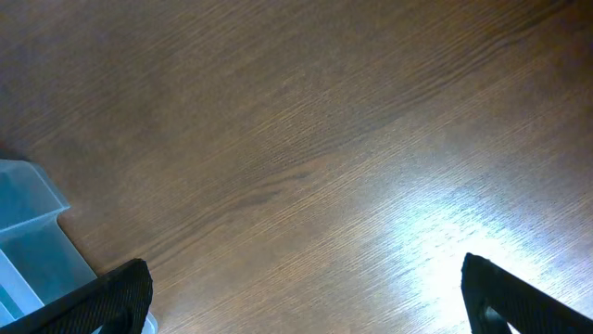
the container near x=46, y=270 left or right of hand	left
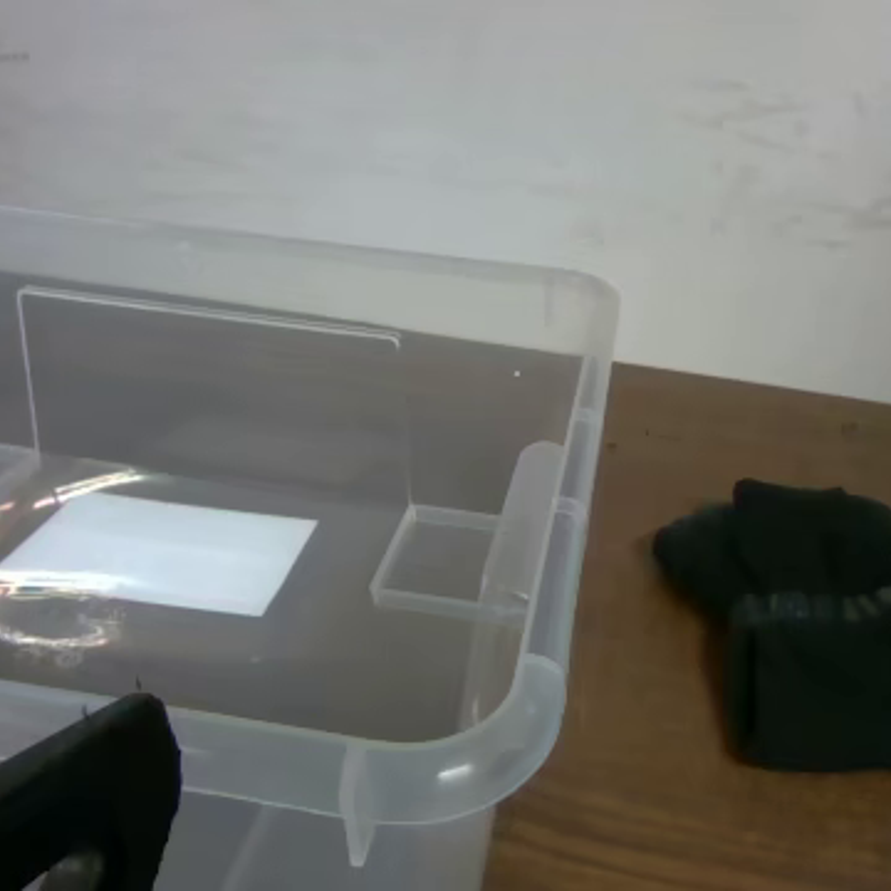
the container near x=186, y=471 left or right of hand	left
